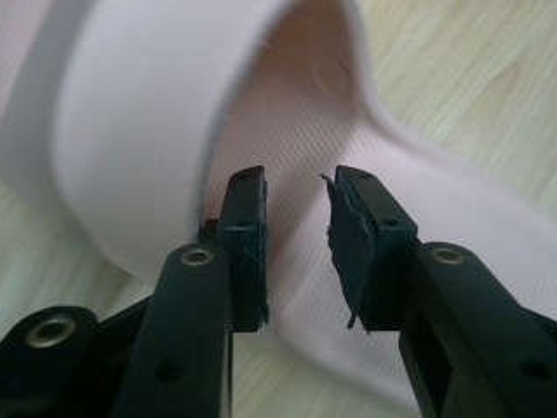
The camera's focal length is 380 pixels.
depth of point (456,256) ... 3.0 inches
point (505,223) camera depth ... 6.1 inches
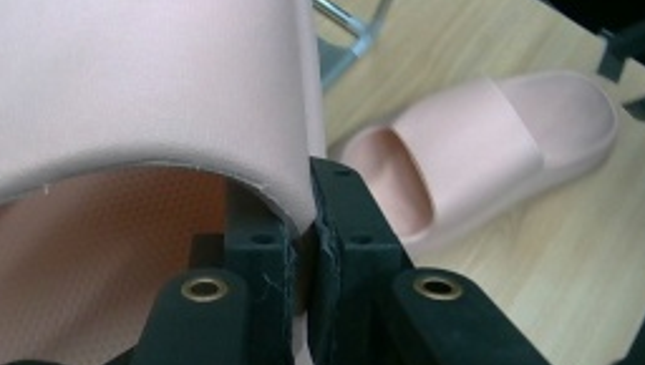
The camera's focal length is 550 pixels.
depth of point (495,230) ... 16.9 inches
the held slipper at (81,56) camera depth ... 3.6 inches
